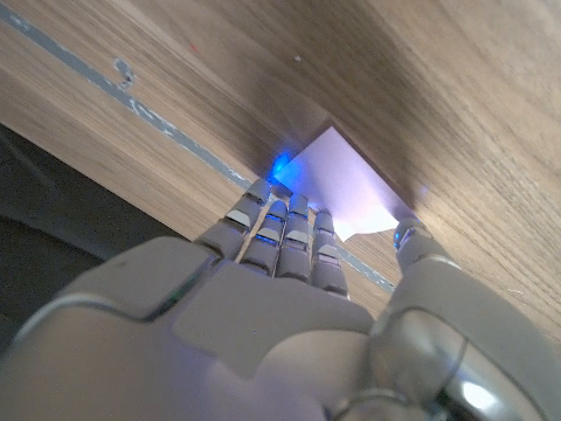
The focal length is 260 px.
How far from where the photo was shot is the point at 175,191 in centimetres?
28.1

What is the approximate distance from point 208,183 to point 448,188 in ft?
0.60

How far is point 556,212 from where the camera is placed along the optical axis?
0.323 feet

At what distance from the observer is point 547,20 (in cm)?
6.4

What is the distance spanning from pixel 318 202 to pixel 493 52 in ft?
0.37

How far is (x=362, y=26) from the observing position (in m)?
0.09

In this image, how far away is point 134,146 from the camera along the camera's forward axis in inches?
9.74

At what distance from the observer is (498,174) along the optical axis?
10.1 cm

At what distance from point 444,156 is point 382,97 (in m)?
0.04

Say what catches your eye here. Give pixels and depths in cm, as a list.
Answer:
- sticky note (341, 187): 15.3 cm

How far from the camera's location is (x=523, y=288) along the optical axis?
0.14 meters

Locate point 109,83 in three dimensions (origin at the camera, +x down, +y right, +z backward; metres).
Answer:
(-0.078, -0.112, -0.194)

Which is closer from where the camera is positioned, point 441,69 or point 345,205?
point 441,69

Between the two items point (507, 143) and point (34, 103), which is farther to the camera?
point (34, 103)

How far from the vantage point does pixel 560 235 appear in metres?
0.10

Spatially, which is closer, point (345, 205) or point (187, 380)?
point (187, 380)

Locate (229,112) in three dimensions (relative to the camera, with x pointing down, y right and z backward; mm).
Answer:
(-51, -28, -156)

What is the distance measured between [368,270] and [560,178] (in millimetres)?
144
